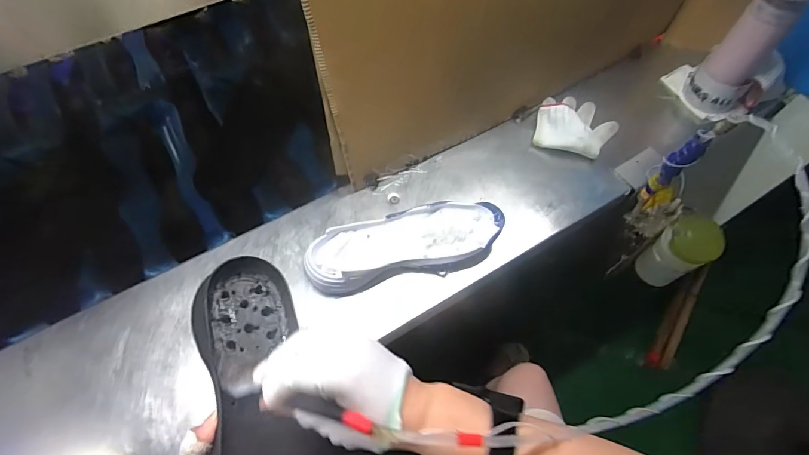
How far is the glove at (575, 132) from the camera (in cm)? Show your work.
Opposite edges: (537, 113), (617, 131)
True span ≈ 13.6 cm
Span in the image = sqrt((617 - 537)^2 + (131 - 113)^2) = 82 px
Focal length ≈ 410 px
Distance from the camera = focal length * true span / span in the image = 410 * 13.6 / 82 = 68.0 cm
